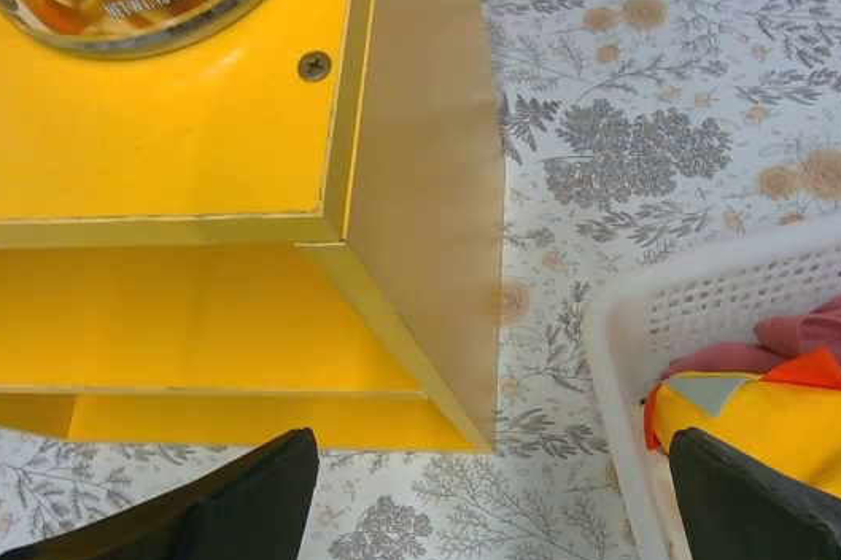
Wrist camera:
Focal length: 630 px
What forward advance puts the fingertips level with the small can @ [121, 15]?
Measured along the approach axis, the fingertips are short of the small can @ [121, 15] by 5.8 centimetres.
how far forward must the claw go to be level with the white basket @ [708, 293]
The fingertips would come level with the white basket @ [708, 293] after a forward move of 20.4 centimetres.
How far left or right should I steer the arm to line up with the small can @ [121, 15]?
Centering the tool tip on the small can @ [121, 15] calls for a sideways translation of 7.9 centimetres left.
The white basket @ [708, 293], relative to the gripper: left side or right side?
Horizontally, the white basket @ [708, 293] is offset from the gripper to the right.
